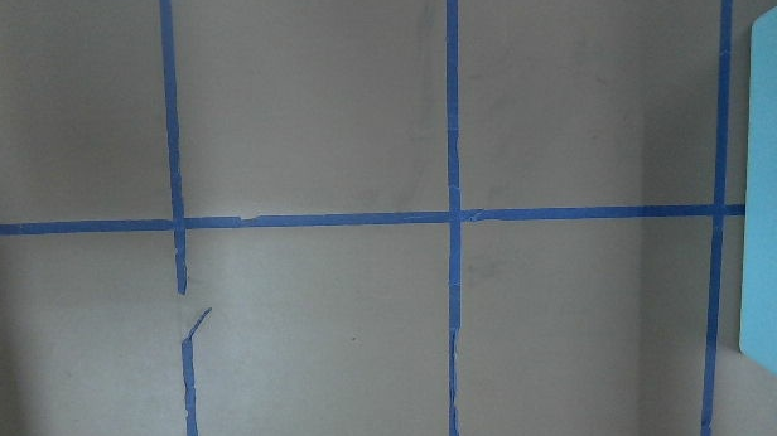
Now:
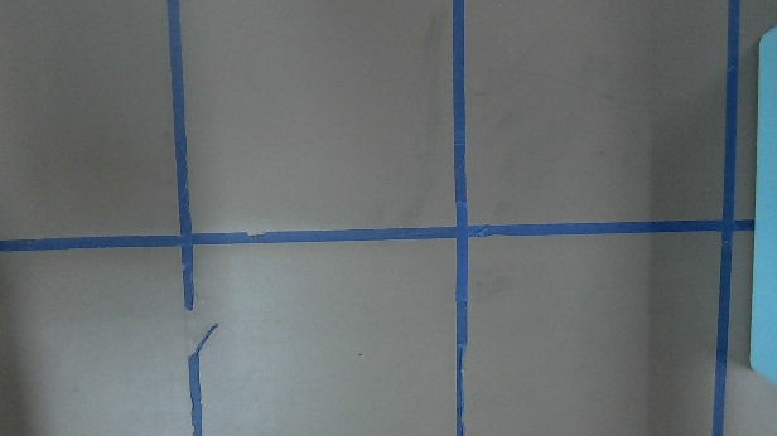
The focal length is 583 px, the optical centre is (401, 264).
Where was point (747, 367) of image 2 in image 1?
[737, 351]
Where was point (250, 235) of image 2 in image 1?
[242, 219]
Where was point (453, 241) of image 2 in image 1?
[446, 225]
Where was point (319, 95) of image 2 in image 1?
[312, 78]
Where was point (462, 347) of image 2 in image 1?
[455, 331]
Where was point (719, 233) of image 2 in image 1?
[710, 218]
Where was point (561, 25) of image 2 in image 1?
[555, 9]
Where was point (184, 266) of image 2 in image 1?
[177, 250]
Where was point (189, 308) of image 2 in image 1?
[182, 292]
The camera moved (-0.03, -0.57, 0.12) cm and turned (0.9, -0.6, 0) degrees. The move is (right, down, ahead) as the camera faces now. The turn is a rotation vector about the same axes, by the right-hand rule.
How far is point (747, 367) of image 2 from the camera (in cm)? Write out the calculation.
Same point in image 1: (737, 351)
Lens distortion: small
Without the rotation = (737, 351) rotated by (-0.9, 0.6, 0) degrees = (746, 361)
Disparity in y = 361 − 367 = -6 px, too small to triangulate
Depth ≈ 53.8 cm
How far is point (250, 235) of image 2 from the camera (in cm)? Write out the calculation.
Same point in image 1: (242, 219)
Lens distortion: small
Without the rotation = (242, 219) rotated by (-0.9, 0.6, 0) degrees = (249, 228)
Disparity in y = 228 − 235 = -7 px, too small to triangulate
Depth ≈ 51.9 cm
